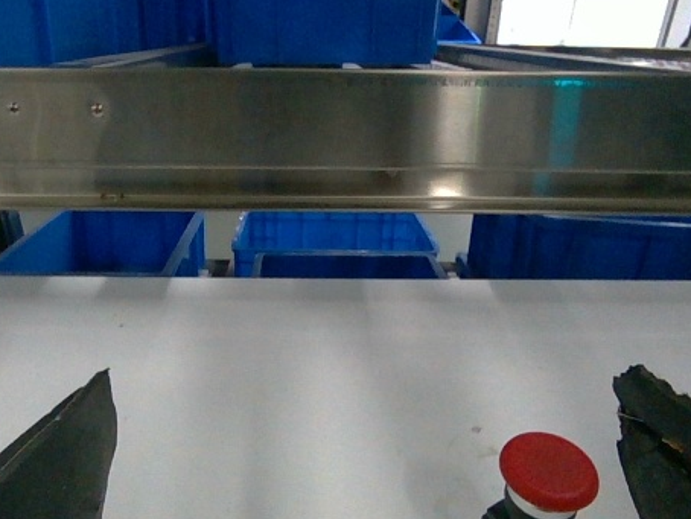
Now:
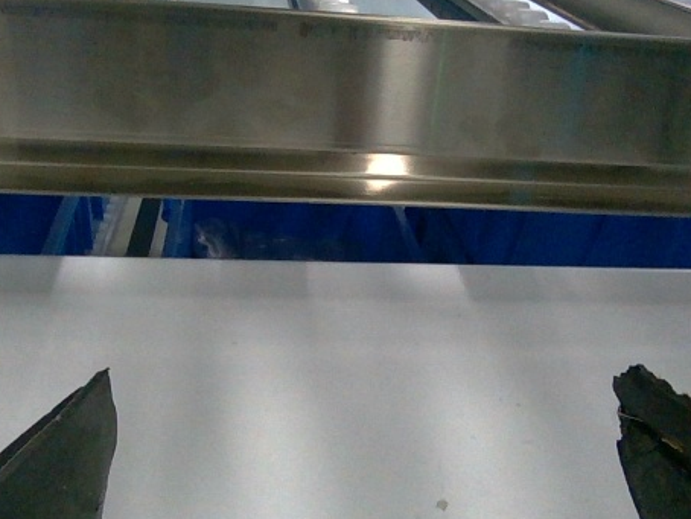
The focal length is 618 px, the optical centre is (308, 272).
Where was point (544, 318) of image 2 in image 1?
[563, 313]
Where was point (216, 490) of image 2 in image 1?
[293, 416]
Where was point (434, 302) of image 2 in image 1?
[468, 303]
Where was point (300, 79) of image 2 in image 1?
[349, 116]
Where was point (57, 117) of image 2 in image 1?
[180, 152]
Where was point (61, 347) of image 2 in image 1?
[172, 331]
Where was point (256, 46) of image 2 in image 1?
[318, 93]
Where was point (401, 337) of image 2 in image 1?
[440, 325]
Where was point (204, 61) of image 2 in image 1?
[282, 106]
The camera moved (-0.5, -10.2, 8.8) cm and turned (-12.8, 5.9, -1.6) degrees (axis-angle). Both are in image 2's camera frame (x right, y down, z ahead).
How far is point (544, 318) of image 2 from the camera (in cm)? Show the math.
In image 1: (563, 313)
Lens distortion: small
Without the rotation = (563, 313) rotated by (12.8, -5.9, 1.6) degrees = (494, 181)
Parallax in y = 181 - 318 = -137 px
Pixels from centre = 181 - 272 = -91 px
Depth = (focal length * move down - pixels from centre * move ahead) / parallax = (618 * (-10.2) - (-91) * 8.8) / (-137) = (-6303.6 - (-800.8)) / (-137) = -5502.8 / (-137) = 40.2 cm
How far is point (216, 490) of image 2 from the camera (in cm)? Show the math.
In image 1: (293, 416)
Lens distortion: small
Without the rotation = (293, 416) rotated by (12.8, -5.9, 1.6) degrees = (228, 275)
Parallax in y = 275 - 490 = -215 px
Pixels from centre = 275 - 272 = 3 px
Depth = (focal length * move down - pixels from centre * move ahead) / parallax = (618 * (-10.2) - 3 * 8.8) / (-215) = (-6303.6 - 26.4) / (-215) = -6330 / (-215) = 29.4 cm
